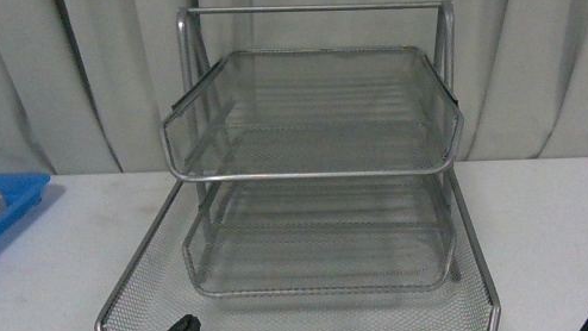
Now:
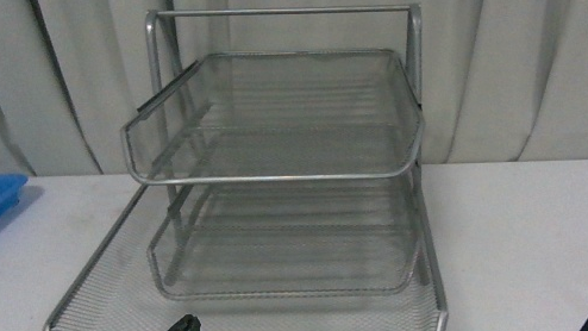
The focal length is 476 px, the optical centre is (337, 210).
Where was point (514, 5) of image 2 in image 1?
[539, 2]
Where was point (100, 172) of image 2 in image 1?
[120, 170]
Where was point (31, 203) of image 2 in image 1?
[53, 201]
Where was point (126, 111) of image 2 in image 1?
[149, 109]
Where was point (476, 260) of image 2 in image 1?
[505, 257]
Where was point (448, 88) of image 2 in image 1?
[470, 86]
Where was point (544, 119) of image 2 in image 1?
[566, 117]
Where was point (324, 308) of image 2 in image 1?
[358, 305]
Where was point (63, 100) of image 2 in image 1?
[86, 99]
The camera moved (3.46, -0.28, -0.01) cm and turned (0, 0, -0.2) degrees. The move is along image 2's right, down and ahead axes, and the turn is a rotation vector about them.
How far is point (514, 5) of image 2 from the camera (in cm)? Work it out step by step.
Match in image 1: (539, 2)
Lens distortion: small
Without the rotation = (539, 2) rotated by (0, 0, 0.2) degrees = (540, 3)
Parallax in x = 540 − 514 = 26 px
Pixels from centre = 540 − 337 = 203 px
Depth = (focal length × move right − pixels from centre × move ahead) / parallax = (476 × 3.46 − 203 × (-0.01)) / 26 = (1646.96 − (-2.03)) / 26 = 1648.99 / 26 = 63.4 cm
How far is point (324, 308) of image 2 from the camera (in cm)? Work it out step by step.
Match in image 1: (358, 305)
Lens distortion: small
Without the rotation = (358, 305) rotated by (0, 0, 0.2) degrees = (358, 305)
Parallax in x = 358 − 324 = 34 px
Pixels from centre = 358 − 337 = 21 px
Depth = (focal length × move right − pixels from centre × move ahead) / parallax = (476 × 3.46 − 21 × (-0.01)) / 34 = (1646.96 − (-0.21)) / 34 = 1647.17 / 34 = 48.4 cm
